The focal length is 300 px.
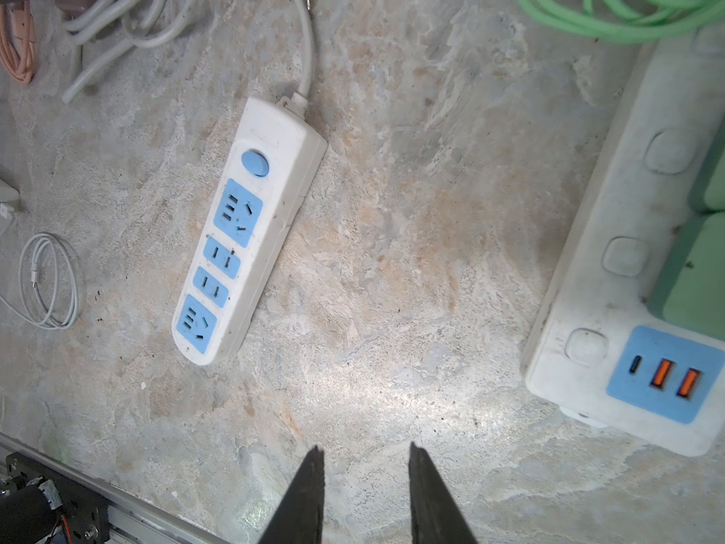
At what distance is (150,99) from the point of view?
11.18 inches

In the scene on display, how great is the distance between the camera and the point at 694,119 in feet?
0.413

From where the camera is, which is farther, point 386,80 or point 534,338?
point 386,80

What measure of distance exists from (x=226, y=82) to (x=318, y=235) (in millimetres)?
139

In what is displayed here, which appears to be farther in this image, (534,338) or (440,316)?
(440,316)

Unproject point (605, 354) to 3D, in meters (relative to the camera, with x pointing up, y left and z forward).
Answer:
(-0.037, -0.116, 0.141)

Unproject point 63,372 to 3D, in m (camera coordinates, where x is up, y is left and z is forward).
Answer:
(-0.116, 0.367, 0.376)

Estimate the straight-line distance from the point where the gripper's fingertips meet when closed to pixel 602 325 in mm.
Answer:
126

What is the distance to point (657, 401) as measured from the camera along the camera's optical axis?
5.33 inches

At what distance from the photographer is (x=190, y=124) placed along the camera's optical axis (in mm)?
270

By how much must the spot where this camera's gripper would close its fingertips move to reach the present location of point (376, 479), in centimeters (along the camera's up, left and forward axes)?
(-9.3, -0.8, 13.4)

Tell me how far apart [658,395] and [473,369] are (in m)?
0.088

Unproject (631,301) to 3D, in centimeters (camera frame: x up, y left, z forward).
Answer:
(-1.3, -12.4, 13.7)

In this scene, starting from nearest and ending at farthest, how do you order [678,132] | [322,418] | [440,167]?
[678,132] < [440,167] < [322,418]

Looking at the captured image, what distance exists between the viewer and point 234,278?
227 millimetres

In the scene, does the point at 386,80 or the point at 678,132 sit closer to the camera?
the point at 678,132

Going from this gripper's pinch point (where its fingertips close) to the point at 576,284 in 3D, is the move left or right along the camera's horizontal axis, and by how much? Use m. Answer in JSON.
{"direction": "right", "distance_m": 0.101}

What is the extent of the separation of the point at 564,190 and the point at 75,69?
43.7 cm

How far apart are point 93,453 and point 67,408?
0.208ft

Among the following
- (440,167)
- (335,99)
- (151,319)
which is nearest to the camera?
(440,167)

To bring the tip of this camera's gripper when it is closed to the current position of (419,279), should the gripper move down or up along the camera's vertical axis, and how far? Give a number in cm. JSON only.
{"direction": "up", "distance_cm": 5.0}

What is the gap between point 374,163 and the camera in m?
0.211

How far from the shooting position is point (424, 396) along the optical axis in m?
0.208

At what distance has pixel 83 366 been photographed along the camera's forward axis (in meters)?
0.358

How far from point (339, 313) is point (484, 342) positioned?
4.08 inches

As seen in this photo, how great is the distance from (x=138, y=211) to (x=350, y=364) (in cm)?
24.9

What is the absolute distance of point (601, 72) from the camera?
0.531 feet
